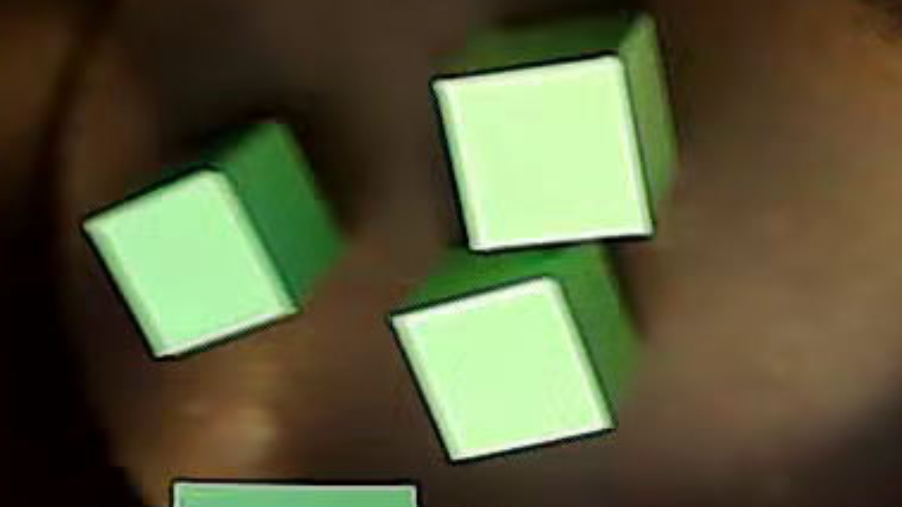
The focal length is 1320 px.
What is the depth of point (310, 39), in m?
0.202
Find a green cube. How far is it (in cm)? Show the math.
Location: (213, 255)
Endpoints: (127, 300), (317, 196)
Apparent size = sqrt((317 - 127)**2 + (300 - 196)**2) = 217 px
Actual size ~ 3.4 cm
Distance from the camera = focal length * actual size / apparent size = 1320 * 3.4 / 217 = 20.7 cm
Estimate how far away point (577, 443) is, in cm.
21.3
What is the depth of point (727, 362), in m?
0.195
